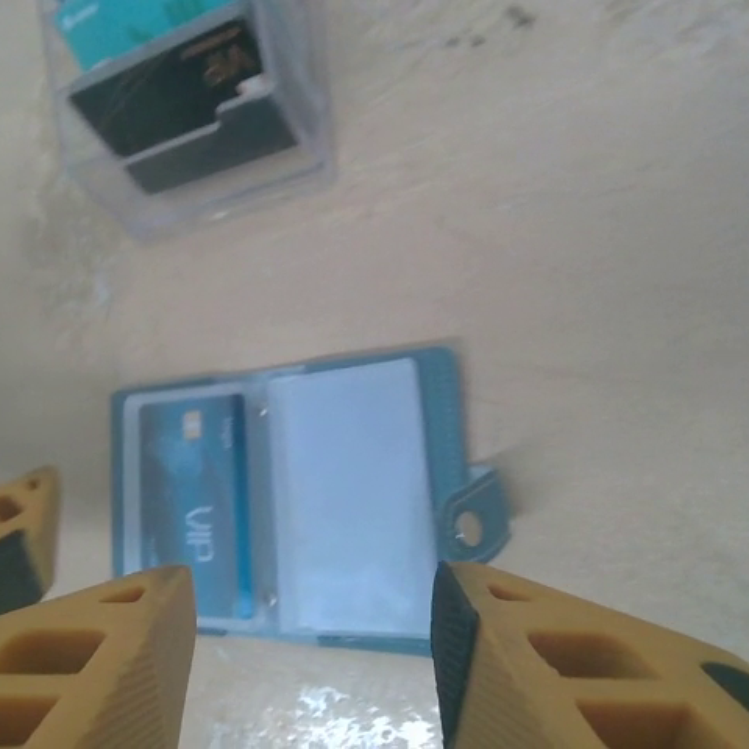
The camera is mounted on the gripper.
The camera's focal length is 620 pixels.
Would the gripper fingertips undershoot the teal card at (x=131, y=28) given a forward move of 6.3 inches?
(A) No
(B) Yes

B

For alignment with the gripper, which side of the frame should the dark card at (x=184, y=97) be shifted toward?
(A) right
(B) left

A

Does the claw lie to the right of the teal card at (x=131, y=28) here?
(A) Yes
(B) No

A

